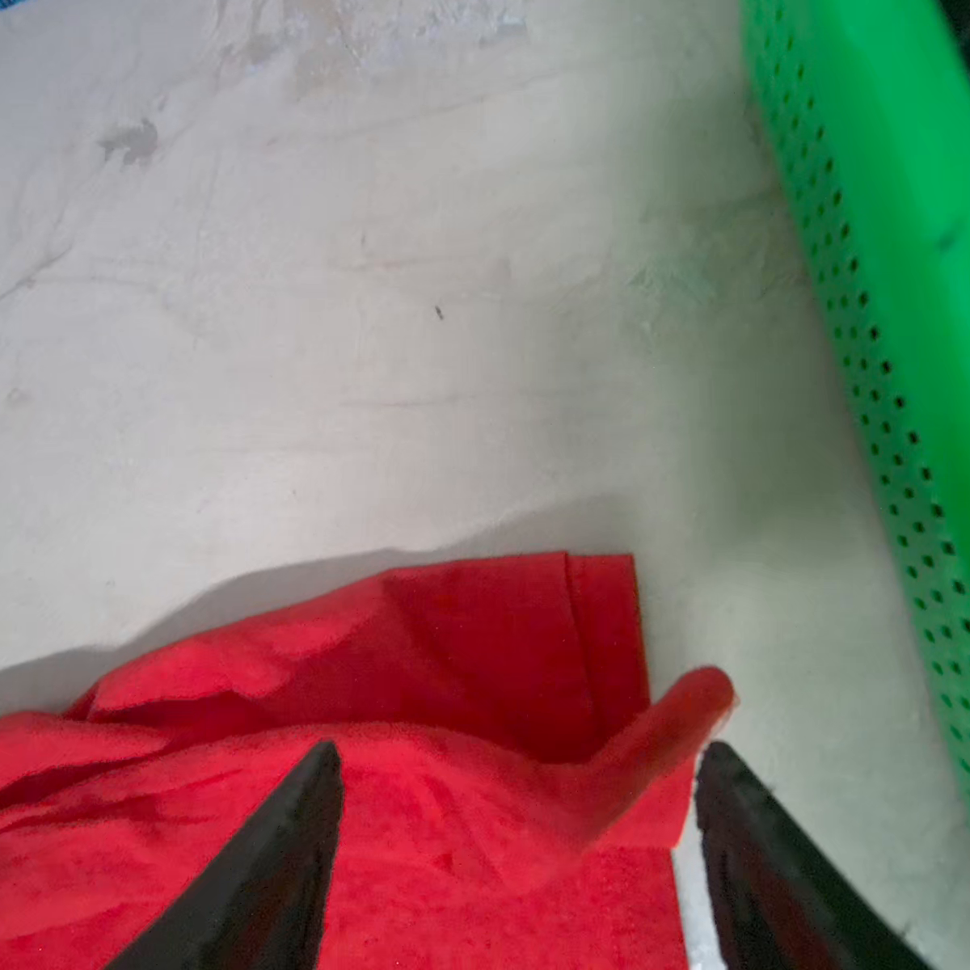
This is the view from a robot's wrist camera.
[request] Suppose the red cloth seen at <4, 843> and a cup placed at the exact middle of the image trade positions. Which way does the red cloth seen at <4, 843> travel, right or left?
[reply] right
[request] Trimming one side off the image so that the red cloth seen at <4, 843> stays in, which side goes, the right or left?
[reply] right
